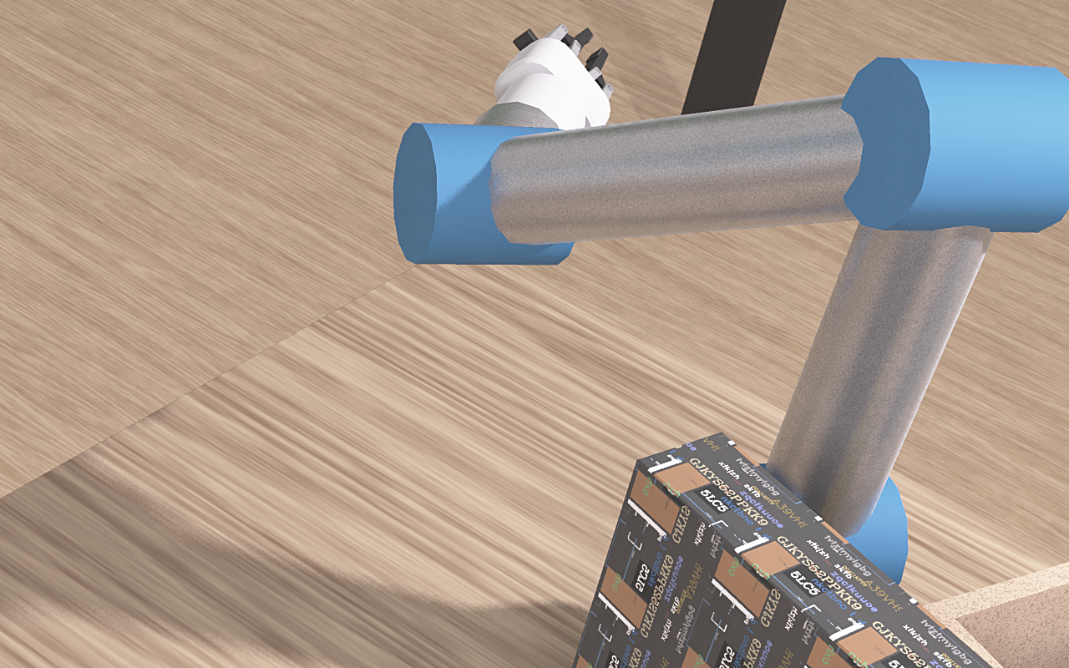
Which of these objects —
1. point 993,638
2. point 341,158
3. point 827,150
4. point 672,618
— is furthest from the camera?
point 341,158

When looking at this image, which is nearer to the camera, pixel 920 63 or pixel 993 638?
pixel 920 63

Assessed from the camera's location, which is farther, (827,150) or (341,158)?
(341,158)

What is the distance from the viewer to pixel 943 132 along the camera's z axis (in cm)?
81.9

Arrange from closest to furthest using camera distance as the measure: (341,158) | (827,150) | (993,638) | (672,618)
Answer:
(672,618) → (827,150) → (993,638) → (341,158)

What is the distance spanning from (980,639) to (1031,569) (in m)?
0.330

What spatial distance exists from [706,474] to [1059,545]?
2231mm

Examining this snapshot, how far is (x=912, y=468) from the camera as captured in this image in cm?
297.0

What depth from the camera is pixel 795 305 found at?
3.339m

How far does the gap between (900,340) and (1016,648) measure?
0.228 meters

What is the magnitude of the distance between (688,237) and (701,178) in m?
2.549

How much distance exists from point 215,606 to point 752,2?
2575 mm

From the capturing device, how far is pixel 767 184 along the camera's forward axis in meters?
0.906

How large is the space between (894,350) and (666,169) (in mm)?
154

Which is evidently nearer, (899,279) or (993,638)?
(899,279)

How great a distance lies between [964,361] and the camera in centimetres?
329.9

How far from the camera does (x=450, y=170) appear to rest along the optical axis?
1.011 meters

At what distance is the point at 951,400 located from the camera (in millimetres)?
3177

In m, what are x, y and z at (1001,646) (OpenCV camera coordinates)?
(0.264, 0.177, 0.999)

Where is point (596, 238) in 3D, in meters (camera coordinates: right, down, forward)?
(0.036, -0.055, 1.009)

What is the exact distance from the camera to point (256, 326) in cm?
290.3

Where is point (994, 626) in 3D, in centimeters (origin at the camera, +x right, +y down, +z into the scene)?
(25.5, 16.2, 97.9)

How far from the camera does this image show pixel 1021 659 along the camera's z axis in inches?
40.28
